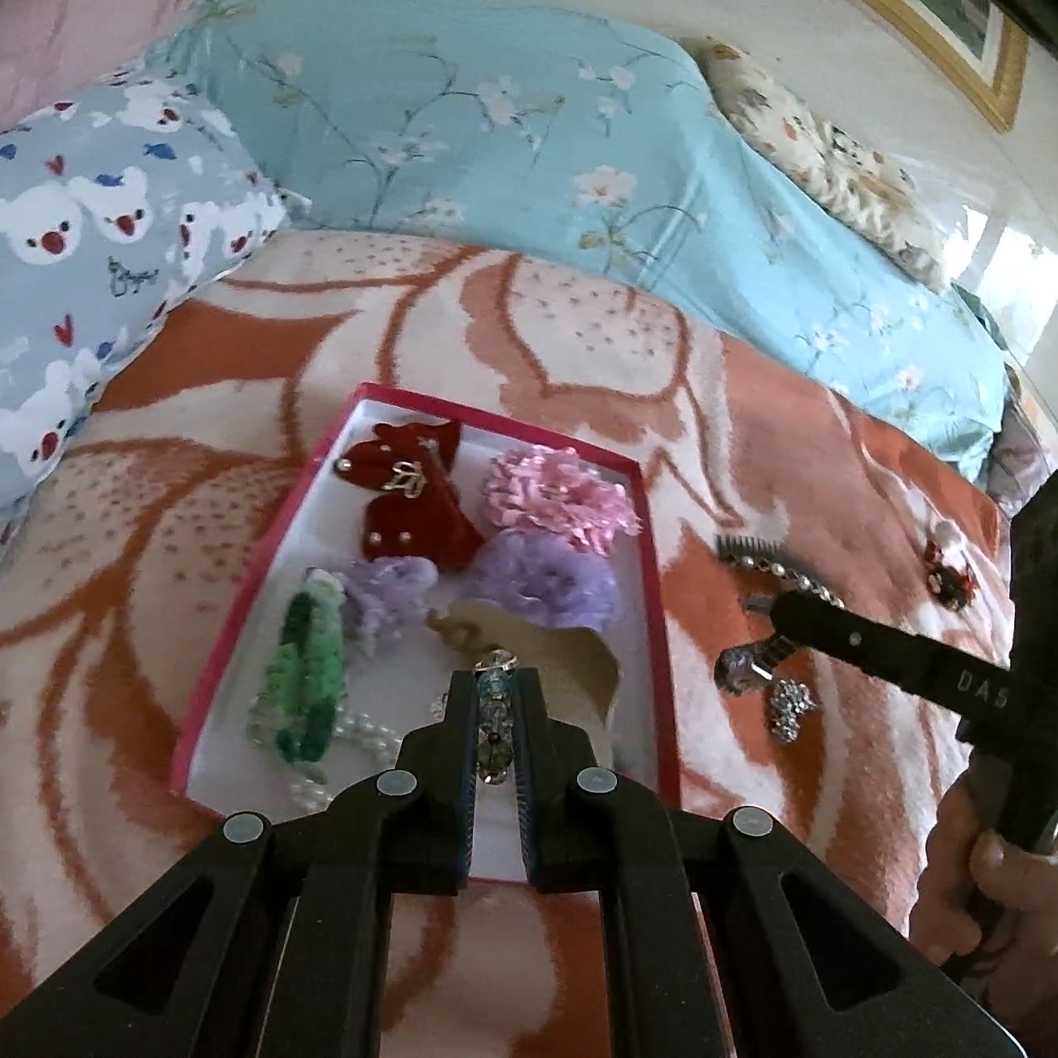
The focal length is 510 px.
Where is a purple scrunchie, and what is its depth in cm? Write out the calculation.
Pixel: (533, 574)
Edges: (477, 553), (620, 608)
Apparent span = √((620 − 477)² + (608 − 553)²) = 153 px
True span ≈ 8.3 cm
Depth = focal length × true span ÷ apparent span = 510 × 8.3 ÷ 153 = 27.7 cm
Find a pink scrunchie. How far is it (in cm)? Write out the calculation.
Pixel: (537, 487)
Edges: (489, 474), (637, 517)
Apparent span = √((637 − 489)² + (517 − 474)²) = 154 px
True span ≈ 9.5 cm
Depth = focal length × true span ÷ apparent span = 510 × 9.5 ÷ 154 = 31.5 cm
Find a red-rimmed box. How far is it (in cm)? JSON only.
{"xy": [216, 769], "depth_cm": 17.4}
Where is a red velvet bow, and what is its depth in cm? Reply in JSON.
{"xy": [415, 516], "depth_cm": 28.2}
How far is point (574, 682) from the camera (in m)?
0.223
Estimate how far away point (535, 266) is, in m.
0.460
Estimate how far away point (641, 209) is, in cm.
43.2
